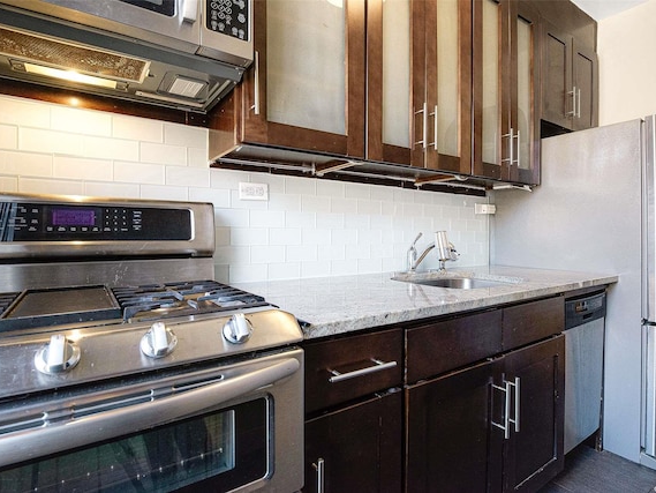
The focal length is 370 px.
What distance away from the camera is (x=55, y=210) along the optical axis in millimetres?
1030

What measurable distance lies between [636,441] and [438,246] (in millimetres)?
1317

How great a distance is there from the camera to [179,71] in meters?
1.04

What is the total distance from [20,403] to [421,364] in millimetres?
897

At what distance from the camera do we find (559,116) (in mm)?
2228

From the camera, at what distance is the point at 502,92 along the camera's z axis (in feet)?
6.04

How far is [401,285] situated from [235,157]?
0.80m

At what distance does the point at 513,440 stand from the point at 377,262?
92cm

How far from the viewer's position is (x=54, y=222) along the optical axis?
1029 mm

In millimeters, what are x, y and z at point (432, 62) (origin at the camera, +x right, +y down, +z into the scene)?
(439, -767, 1552)

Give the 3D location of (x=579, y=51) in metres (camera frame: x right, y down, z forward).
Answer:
(1.63, -1.26, 2.40)

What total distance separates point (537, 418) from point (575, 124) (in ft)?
6.10

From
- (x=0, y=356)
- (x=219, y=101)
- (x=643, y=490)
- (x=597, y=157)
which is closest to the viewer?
(x=0, y=356)

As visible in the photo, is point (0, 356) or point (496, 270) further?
point (496, 270)

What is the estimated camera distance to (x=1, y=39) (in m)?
0.88

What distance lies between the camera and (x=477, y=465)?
48.2 inches

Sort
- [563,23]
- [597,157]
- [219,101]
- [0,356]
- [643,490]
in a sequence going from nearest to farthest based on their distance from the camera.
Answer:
[0,356] < [219,101] < [643,490] < [597,157] < [563,23]

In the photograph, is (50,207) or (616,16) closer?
(50,207)

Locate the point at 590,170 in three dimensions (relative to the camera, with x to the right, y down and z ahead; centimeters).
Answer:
(139, -40, 197)

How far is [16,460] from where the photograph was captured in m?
0.52

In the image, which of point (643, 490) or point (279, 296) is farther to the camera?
point (643, 490)

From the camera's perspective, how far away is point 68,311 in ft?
2.40

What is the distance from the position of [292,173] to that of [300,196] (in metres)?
0.10
